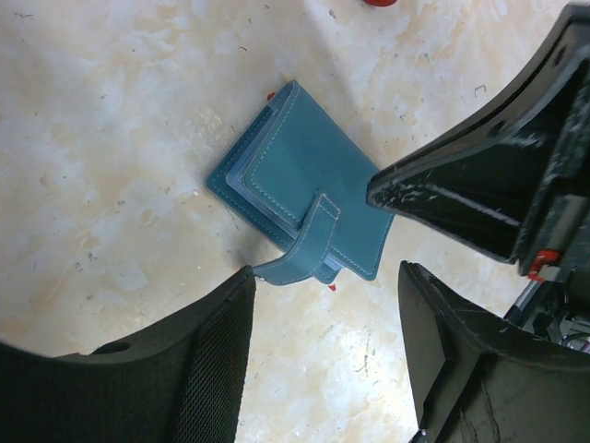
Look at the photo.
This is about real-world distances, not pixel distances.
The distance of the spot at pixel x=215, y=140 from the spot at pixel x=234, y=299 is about 5.0 in.
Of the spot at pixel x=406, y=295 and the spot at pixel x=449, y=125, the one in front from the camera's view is the spot at pixel x=406, y=295.
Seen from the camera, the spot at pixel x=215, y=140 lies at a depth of 8.6 in.
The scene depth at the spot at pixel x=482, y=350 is 2.9 in.
